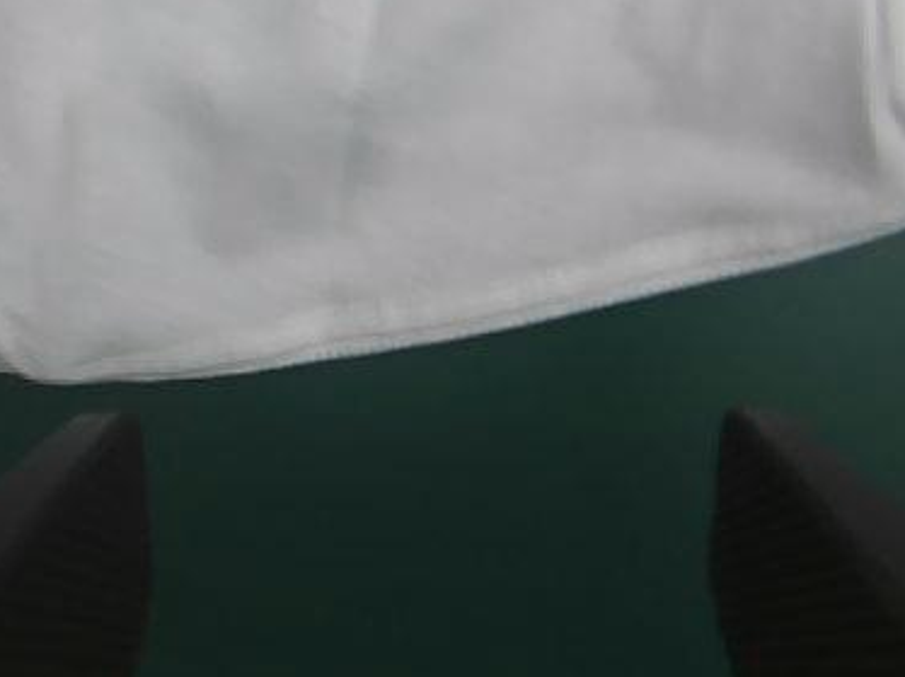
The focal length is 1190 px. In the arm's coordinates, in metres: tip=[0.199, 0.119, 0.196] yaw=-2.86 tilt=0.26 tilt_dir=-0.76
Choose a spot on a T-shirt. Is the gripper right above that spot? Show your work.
T-shirt: at (177, 15)
Spot straight below the gripper: (492, 264)
Offset right in the image ≈ -0.063 m
Offset up in the image ≈ 0.047 m
Image right, in the arm's axes = (cos(yaw), sin(yaw)) = (cos(-2.86), sin(-2.86)) = (-0.961, -0.278)
Image up, in the arm's axes = (-sin(yaw), cos(yaw)) = (0.278, -0.961)
Move = offset right · image right + offset up · image up = -0.063 · (-0.961, -0.278) + 0.047 · (0.278, -0.961) = (0.074, -0.028) m
New position = tip + move = (0.199, 0.119) + (0.074, -0.028) = (0.273, 0.091) m
Length of the move = √(0.074² + (-0.028)²) = 0.079 m
Lined up (within 0.02 m)? 0.079 ≥ 0.02, so no
